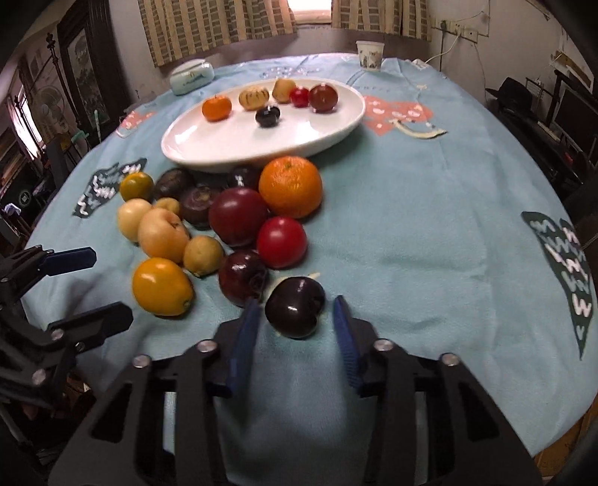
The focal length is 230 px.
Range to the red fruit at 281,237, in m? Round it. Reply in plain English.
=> The red fruit at 281,237 sits 0.13 meters from the camera.
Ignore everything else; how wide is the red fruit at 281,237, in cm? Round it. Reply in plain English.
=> The red fruit at 281,237 is approximately 3 centimeters in width.
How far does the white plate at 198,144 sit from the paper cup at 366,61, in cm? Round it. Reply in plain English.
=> The straight-line distance between the paper cup at 366,61 and the white plate at 198,144 is 47 centimeters.
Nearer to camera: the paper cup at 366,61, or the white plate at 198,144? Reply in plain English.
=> Of the paper cup at 366,61 and the white plate at 198,144, the camera is closer to the white plate.
